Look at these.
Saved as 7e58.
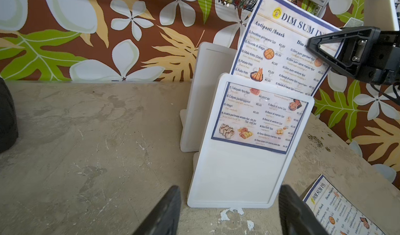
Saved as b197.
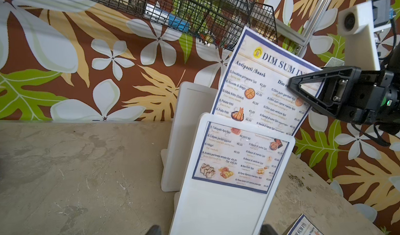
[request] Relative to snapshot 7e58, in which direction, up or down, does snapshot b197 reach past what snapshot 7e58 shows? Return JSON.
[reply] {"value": "up"}
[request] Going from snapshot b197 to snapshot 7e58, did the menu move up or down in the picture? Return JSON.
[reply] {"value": "up"}
